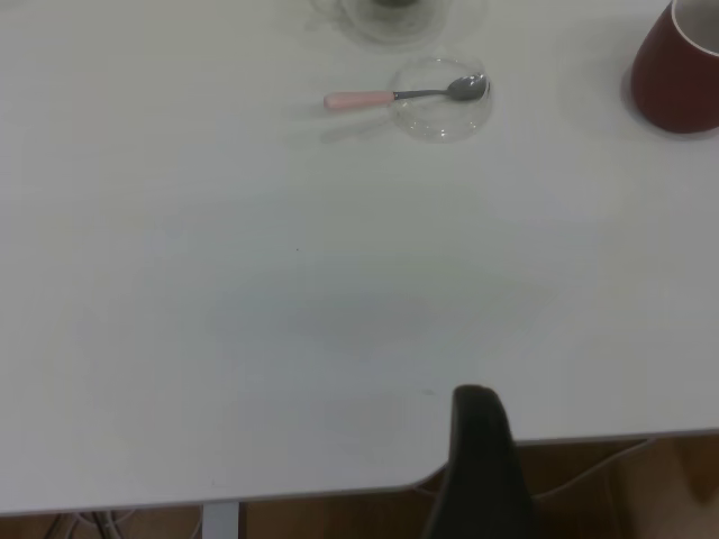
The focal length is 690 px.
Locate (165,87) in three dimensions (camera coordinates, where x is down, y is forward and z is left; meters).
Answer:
(-0.160, 0.580, 0.168)

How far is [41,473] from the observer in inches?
17.47

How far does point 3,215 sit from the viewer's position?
52.7cm

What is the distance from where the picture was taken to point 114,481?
17.35 inches

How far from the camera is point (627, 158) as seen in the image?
0.54 meters

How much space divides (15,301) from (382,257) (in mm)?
264

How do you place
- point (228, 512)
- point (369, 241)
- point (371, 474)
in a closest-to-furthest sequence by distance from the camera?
point (371, 474), point (369, 241), point (228, 512)

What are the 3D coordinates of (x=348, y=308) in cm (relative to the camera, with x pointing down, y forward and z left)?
(2.2, 49.0, 1.3)

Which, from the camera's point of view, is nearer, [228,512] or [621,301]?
[621,301]

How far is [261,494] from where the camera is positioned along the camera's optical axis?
0.44 m

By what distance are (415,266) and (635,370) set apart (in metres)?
0.17

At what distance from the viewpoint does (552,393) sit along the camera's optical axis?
46.1cm

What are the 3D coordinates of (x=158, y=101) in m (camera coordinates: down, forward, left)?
(-0.146, 0.573, 0.172)

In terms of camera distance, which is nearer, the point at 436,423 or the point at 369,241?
the point at 436,423

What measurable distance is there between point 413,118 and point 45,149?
29.5 centimetres

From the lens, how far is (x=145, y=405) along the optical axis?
461mm

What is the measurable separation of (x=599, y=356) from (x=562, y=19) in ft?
1.02

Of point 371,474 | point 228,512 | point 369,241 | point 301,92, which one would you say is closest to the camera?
point 371,474

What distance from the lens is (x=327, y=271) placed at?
1.650 ft

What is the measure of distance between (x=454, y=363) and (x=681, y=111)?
0.26 meters

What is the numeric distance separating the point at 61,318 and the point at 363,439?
0.755 ft

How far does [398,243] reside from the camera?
20.16 inches
